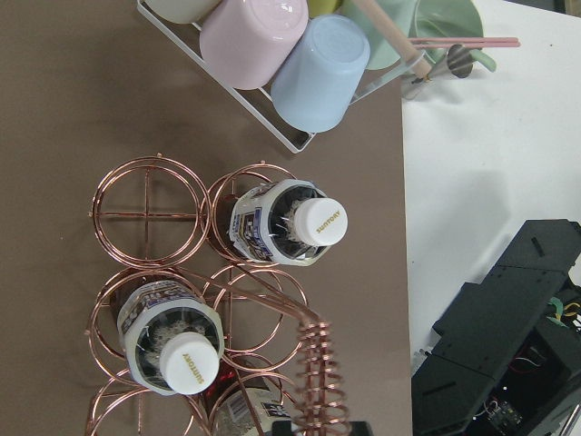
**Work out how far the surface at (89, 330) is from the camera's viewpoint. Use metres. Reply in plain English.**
About 0.455 m from the camera.

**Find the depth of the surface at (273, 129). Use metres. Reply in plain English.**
Looks like 0.574 m.

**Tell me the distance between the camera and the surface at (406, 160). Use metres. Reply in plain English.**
Maybe 0.813 m.

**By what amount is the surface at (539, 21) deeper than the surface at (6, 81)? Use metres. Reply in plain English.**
Approximately 0.558 m.

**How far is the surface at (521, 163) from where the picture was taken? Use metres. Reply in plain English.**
It's about 0.961 m away.

